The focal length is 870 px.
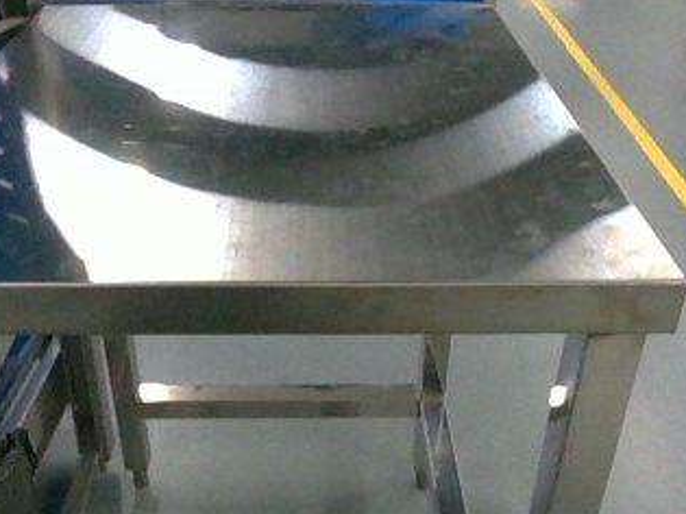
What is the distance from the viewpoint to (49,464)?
4.763ft

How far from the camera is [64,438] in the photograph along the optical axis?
59.05 inches

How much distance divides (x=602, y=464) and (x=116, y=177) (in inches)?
15.81

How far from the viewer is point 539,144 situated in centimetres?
70.6

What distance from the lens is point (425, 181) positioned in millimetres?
643

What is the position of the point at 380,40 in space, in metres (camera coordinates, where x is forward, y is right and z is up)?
(0.940, 0.039, 0.233)

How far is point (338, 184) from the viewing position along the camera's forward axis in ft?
2.09

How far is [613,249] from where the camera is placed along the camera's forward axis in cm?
55.8

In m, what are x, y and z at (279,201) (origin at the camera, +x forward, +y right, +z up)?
(0.612, -0.045, 0.039)

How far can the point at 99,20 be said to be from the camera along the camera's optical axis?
38.82 inches

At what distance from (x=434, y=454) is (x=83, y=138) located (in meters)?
0.74

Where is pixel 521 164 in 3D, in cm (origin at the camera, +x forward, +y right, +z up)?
(67.1, 13.4, 7.0)

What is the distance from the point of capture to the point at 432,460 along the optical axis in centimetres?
122.6

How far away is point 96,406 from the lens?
1339 millimetres

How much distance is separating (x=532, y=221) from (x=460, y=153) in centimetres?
11.8

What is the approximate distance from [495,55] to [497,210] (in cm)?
34.5

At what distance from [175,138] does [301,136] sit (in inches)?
4.05
